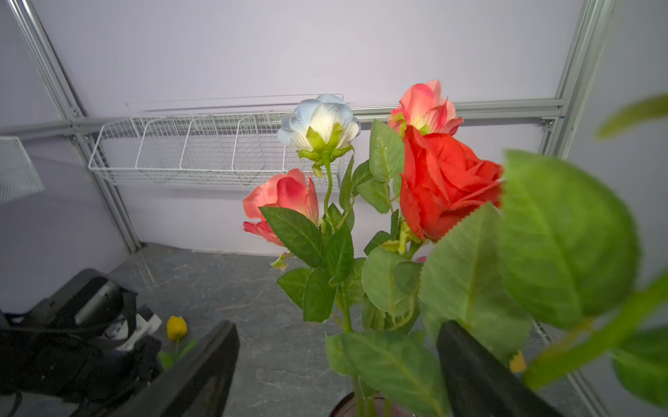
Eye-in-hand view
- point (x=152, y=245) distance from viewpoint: 31.0 in
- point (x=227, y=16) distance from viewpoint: 19.1 in
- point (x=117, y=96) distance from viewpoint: 23.2 in
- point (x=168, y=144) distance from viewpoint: 24.9 in
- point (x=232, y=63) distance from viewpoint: 20.4 in
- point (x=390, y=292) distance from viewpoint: 5.9 in
